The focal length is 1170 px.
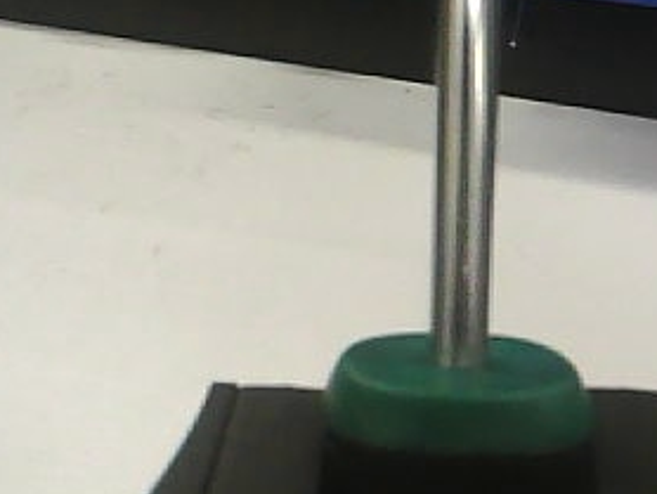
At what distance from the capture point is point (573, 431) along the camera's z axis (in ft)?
0.348

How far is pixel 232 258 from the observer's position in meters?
0.634

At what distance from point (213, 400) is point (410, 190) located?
1.784 ft

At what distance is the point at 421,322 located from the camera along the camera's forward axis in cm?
58.8

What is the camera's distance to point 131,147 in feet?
2.327

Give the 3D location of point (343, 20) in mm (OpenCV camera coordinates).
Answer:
(9, -144, 741)

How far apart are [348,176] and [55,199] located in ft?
0.539

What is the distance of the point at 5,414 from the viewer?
578 mm

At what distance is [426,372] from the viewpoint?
0.111 meters

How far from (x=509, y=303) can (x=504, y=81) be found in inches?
6.86

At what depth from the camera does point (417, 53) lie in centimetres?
72.4

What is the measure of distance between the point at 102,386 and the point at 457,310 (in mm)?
487

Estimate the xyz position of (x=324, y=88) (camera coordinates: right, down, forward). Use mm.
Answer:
(-2, -99, 730)

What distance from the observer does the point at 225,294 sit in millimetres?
616

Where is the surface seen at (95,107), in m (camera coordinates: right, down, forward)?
(-0.142, -0.087, 0.741)

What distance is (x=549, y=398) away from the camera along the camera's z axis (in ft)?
0.347
